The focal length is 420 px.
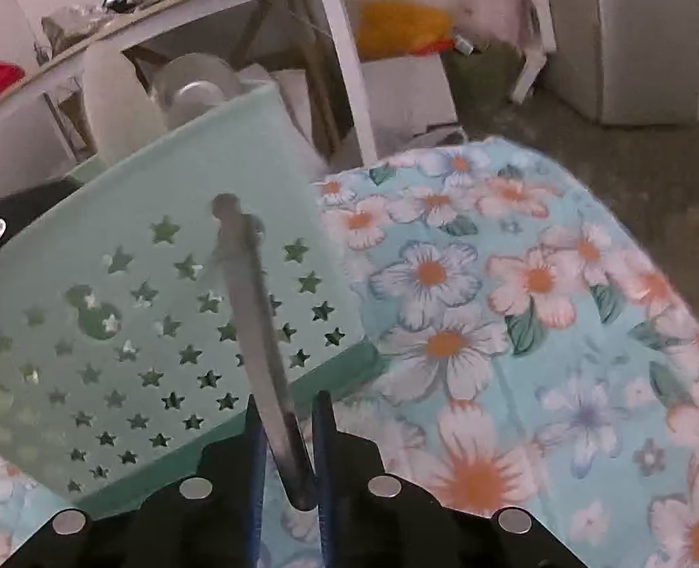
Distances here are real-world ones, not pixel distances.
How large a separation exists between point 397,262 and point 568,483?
162 millimetres

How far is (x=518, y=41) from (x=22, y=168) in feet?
7.821

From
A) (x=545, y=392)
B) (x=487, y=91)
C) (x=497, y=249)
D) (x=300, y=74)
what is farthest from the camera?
(x=487, y=91)

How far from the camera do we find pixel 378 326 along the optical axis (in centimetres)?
22.4

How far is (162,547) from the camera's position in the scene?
0.184ft

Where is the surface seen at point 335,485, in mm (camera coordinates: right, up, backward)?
(-2, -41, -79)

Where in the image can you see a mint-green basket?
[147,319]

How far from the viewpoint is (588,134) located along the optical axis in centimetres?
138.7

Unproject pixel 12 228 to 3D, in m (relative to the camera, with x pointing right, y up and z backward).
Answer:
(-0.103, 0.019, -0.098)

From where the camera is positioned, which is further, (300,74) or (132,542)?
(300,74)

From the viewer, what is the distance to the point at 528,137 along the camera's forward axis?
142.9cm

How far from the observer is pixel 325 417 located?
0.104m

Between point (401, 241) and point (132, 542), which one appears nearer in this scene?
point (132, 542)

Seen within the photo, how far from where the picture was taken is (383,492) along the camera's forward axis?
7.6cm

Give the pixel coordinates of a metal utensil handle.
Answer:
(250, 319)

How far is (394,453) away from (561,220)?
203 millimetres

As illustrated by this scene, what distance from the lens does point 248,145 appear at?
12.1 centimetres

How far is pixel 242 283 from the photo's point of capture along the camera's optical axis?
10.1cm

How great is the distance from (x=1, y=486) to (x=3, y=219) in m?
0.201
